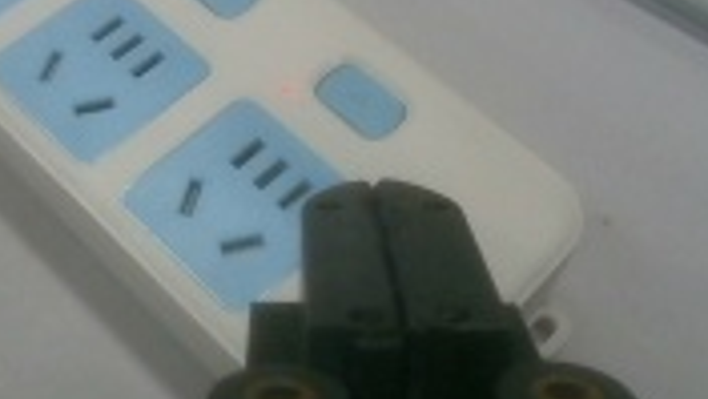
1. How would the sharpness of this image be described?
The image is blurry and lacks fine detail.
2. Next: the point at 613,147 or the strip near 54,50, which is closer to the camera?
strip near 54,50
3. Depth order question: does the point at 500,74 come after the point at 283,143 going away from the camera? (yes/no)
yes
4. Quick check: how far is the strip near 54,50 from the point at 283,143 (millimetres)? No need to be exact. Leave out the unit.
51
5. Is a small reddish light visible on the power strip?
Yes, faintly visible
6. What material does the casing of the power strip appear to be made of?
Hard plastic
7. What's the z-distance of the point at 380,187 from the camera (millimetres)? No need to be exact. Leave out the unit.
130
